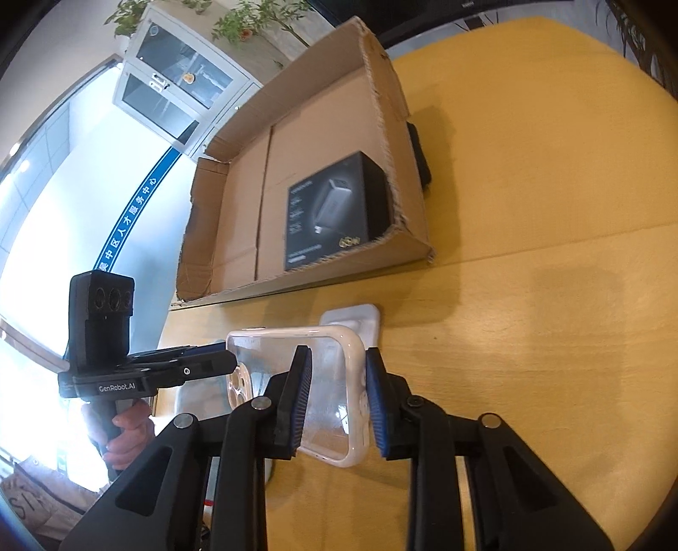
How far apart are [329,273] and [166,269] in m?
1.557

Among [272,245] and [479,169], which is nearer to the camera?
[479,169]

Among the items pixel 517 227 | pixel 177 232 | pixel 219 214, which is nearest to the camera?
pixel 517 227

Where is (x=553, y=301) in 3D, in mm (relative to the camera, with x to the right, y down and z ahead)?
(144, 13, 130)

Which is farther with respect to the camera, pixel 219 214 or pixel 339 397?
pixel 219 214

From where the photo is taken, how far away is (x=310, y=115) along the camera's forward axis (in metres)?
0.324

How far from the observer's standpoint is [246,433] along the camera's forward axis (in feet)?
0.204

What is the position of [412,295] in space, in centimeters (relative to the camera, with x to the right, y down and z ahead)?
(6.2, 1.1, 20.9)

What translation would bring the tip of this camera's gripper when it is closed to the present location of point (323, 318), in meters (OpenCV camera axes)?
(-0.014, -0.001, 0.123)

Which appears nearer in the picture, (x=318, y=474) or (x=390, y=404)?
(x=390, y=404)

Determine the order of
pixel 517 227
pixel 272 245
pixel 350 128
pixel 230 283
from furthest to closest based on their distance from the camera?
1. pixel 230 283
2. pixel 272 245
3. pixel 350 128
4. pixel 517 227

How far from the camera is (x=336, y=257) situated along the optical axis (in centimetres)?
17.8

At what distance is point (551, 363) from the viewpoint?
0.380 ft

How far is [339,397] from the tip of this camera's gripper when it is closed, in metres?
0.029

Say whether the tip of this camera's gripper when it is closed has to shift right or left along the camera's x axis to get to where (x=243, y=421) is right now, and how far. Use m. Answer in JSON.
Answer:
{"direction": "left", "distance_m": 0.030}

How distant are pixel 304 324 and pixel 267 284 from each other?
0.202 ft

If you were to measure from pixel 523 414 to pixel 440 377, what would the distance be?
66 mm

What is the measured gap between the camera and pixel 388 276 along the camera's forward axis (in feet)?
0.768

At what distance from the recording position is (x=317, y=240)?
22.5cm

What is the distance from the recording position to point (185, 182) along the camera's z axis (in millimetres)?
1375

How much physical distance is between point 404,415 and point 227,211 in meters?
0.497

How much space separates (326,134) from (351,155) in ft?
0.335

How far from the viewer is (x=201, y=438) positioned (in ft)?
0.204

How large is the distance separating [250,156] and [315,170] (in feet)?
0.718

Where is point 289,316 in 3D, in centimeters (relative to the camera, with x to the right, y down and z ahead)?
(-5.6, 4.1, 30.0)

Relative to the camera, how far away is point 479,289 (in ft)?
0.562

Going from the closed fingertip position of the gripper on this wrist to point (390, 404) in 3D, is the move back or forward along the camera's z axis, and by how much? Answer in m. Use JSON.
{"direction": "back", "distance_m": 0.050}
